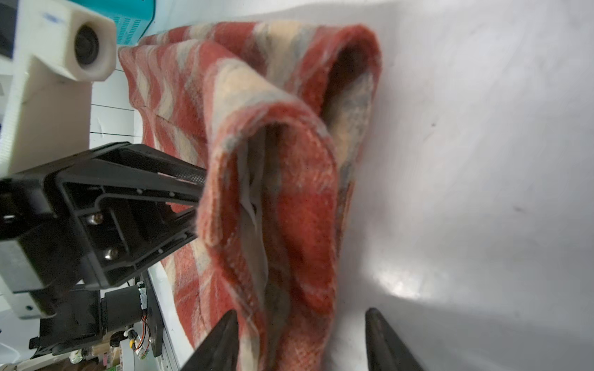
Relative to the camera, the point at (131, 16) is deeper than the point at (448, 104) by 28 centimetres.
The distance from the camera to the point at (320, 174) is 8 centimetres.
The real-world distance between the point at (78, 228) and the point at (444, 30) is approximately 18 centimetres.
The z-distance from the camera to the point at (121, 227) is 13 centimetres.
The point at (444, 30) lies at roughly 7 centimetres from the camera.
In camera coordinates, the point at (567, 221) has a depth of 5 centimetres.
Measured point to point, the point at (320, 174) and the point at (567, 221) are 6 centimetres apart.
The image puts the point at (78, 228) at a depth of 12 centimetres.
